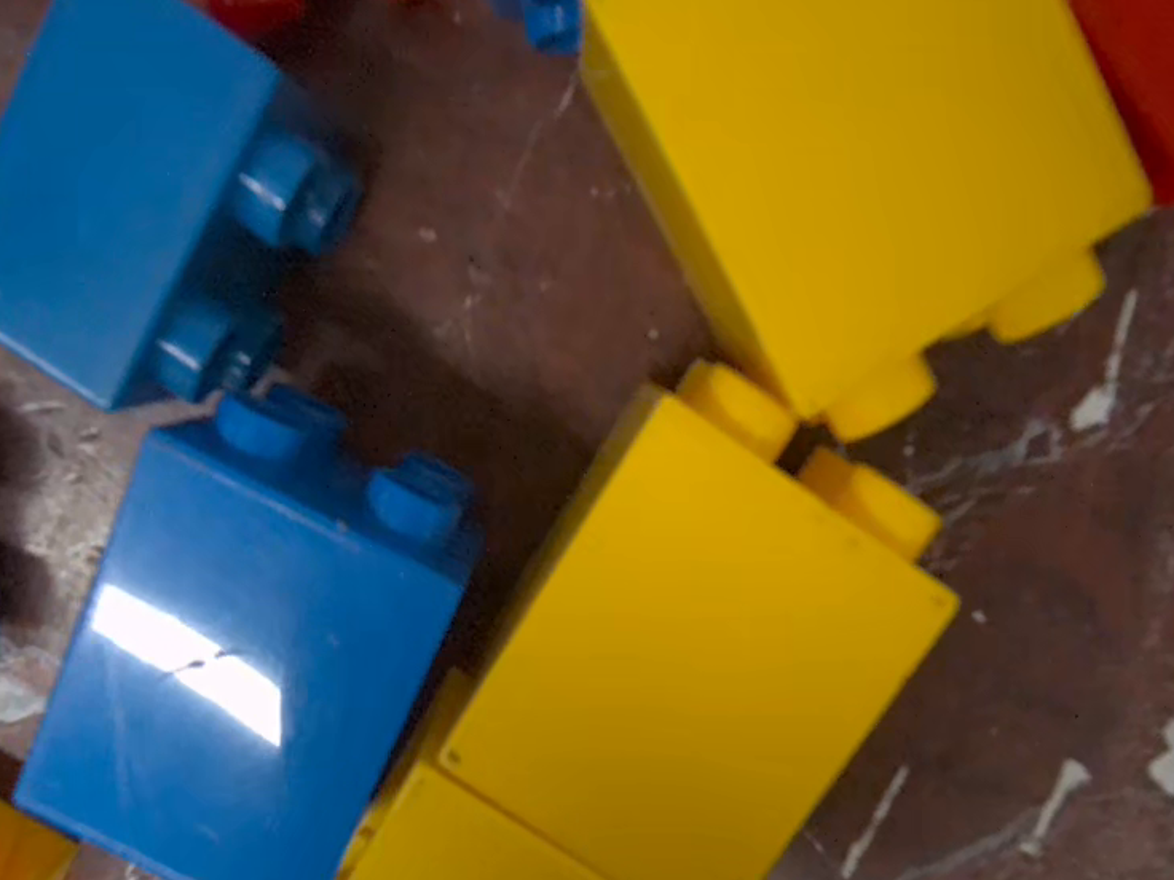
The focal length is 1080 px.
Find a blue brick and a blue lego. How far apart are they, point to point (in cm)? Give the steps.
Blue brick: pixel (160, 184), depth ~ 9.3 cm
Blue lego: pixel (287, 569), depth ~ 10.0 cm
Offset in the image plane ~ 3.2 cm
Depth offset = 10.0 - 9.3 = 0.7 cm
Distance = sqrt(offset in the image plane**2 + depth offset**2) = sqrt(3.2**2 + 0.7**2) = 3.3 cm
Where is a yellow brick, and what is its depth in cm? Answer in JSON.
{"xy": [850, 98], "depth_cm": 8.8}
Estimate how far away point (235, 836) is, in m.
0.11
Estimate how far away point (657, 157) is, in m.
0.09
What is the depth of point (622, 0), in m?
0.09
